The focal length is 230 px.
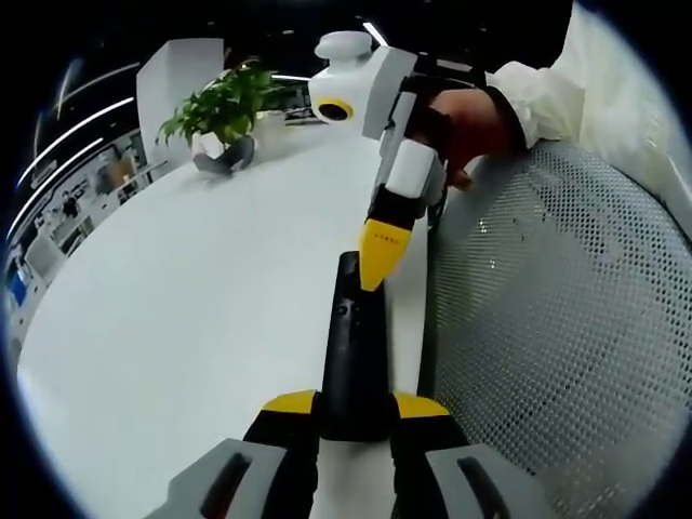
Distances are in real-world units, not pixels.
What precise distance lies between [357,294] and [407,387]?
0.236 ft

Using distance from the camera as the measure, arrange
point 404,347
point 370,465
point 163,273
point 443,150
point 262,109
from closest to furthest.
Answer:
point 370,465
point 443,150
point 404,347
point 163,273
point 262,109

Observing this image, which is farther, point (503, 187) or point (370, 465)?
point (503, 187)

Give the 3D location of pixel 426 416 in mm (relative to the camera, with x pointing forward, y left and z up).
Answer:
(77, -28, -57)

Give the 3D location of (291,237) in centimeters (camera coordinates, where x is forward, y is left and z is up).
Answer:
(24.6, 7.4, 4.4)

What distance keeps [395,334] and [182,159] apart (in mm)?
2835

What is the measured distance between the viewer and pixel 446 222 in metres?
0.215

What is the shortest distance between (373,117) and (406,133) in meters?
0.051

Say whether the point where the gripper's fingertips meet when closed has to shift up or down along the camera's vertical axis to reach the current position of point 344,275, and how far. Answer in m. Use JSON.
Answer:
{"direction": "up", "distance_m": 0.052}

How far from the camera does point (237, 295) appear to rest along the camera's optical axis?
0.603ft

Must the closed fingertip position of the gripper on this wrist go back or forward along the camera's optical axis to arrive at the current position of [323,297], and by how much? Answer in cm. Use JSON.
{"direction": "forward", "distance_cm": 5.7}

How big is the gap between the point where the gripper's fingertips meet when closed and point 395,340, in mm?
40

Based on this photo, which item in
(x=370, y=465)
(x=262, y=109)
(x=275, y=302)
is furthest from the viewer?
(x=262, y=109)

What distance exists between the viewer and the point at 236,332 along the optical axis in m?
0.156

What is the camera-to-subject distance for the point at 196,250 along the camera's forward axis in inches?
9.41

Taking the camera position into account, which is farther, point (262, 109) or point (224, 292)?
point (262, 109)

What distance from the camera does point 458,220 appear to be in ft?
0.644

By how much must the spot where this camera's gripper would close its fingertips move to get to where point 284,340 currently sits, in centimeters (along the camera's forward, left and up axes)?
(2.8, 4.9, 0.5)

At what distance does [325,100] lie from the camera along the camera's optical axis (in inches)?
5.16

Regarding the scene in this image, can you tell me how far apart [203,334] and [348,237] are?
0.173 metres

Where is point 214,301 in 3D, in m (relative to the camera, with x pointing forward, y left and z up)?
(0.178, 0.130, -0.022)

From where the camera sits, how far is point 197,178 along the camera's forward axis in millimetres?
513

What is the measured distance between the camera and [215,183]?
0.443 meters

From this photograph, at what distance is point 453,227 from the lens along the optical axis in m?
0.200

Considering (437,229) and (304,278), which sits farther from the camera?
(437,229)

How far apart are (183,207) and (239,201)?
0.547ft

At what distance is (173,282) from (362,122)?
0.823 ft
